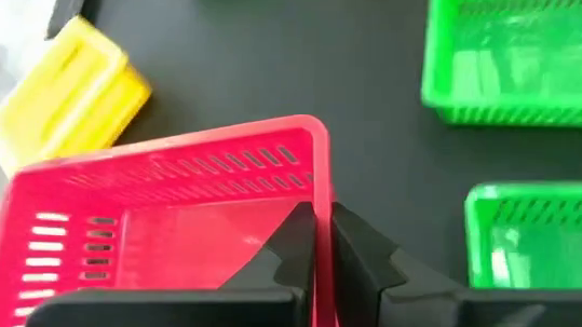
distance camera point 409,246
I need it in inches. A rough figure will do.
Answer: 11 inches
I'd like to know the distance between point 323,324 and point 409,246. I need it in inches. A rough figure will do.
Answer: 8 inches
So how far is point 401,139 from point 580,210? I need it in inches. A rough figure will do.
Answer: 5 inches
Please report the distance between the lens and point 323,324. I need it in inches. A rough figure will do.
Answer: 3 inches
